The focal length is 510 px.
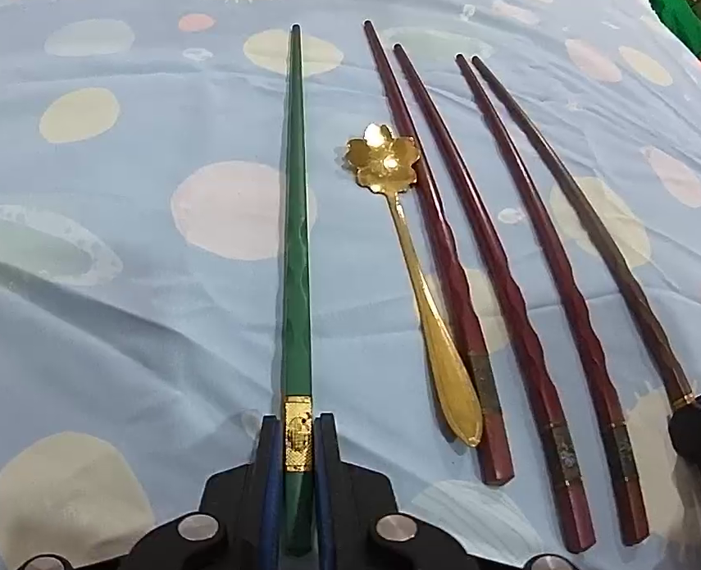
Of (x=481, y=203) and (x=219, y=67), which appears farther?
(x=219, y=67)

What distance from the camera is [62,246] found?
5.58 inches

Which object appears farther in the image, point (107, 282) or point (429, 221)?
point (429, 221)

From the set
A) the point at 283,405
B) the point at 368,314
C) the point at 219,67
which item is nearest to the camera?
the point at 283,405

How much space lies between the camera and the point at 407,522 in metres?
0.07

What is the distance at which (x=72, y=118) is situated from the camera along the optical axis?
0.573ft

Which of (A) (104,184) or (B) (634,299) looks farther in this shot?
(B) (634,299)

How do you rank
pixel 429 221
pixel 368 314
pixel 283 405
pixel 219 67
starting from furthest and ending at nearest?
1. pixel 219 67
2. pixel 429 221
3. pixel 368 314
4. pixel 283 405

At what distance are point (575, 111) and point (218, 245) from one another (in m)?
0.21

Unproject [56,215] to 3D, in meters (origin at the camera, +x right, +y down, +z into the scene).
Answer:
(-0.098, -0.024, 0.148)

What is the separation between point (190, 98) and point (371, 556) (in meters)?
0.18

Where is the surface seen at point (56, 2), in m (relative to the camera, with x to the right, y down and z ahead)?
(-0.171, -0.173, 0.230)

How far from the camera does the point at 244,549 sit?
7.0cm

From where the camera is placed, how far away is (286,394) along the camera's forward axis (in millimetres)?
130

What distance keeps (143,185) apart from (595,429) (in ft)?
0.56

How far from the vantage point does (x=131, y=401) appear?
12.1cm

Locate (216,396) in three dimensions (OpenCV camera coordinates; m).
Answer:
(-0.035, 0.029, 0.128)

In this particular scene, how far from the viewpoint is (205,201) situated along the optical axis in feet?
0.54

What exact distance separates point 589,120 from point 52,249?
0.870 ft

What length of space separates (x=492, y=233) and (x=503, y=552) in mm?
108

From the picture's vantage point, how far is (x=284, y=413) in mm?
128

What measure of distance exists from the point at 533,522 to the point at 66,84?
0.803 ft

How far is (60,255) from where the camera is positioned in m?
0.14
